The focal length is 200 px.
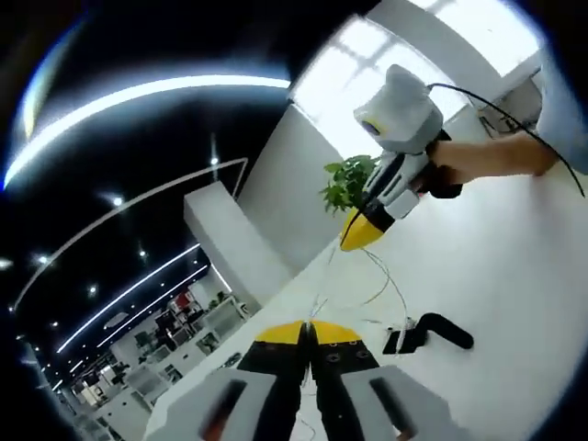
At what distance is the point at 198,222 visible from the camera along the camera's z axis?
101.32 inches

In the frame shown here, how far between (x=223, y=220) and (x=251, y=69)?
214.8cm

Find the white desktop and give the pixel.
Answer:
(514, 303)

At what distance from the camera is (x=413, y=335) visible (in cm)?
16.9

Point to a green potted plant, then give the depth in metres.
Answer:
(347, 182), 0.804 metres

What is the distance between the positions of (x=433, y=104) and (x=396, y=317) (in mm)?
262

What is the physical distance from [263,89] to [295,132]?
807mm

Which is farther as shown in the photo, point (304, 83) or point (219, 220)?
point (219, 220)

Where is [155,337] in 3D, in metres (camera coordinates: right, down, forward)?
(-3.406, 2.476, 2.982)

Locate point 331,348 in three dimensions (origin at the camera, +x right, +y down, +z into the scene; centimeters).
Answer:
(1.3, 5.4, 7.6)

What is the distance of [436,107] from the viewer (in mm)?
127

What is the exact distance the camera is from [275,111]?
2565 millimetres

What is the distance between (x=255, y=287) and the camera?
100.43 inches

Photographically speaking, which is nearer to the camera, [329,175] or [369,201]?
[369,201]

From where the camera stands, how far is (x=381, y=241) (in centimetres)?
58.0

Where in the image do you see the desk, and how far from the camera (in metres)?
(390, 285), 0.318 metres

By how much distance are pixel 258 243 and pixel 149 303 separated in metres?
4.041

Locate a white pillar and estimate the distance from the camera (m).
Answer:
[234,241], 2.709 m

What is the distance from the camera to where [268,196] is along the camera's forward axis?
3.419 metres

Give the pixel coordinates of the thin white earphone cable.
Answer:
(318, 306)

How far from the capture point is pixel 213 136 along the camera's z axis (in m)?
2.229

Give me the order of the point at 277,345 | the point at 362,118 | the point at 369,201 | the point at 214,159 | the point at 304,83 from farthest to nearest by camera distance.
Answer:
the point at 214,159, the point at 304,83, the point at 369,201, the point at 362,118, the point at 277,345
